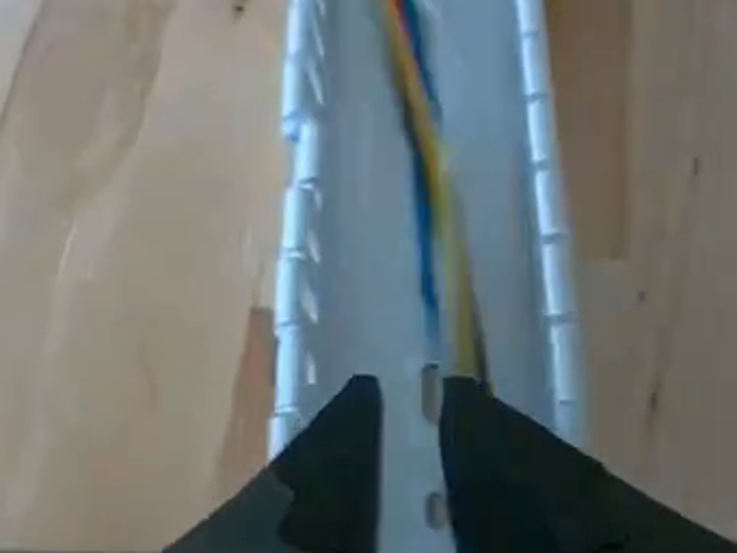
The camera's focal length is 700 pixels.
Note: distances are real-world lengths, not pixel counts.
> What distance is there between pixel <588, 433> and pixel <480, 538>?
about 9.2 cm
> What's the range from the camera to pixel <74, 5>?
about 23.4 cm
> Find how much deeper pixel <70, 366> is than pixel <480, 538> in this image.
about 10.9 cm
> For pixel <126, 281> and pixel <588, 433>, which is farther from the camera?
pixel <126, 281>
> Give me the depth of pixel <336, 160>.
about 17.6 cm
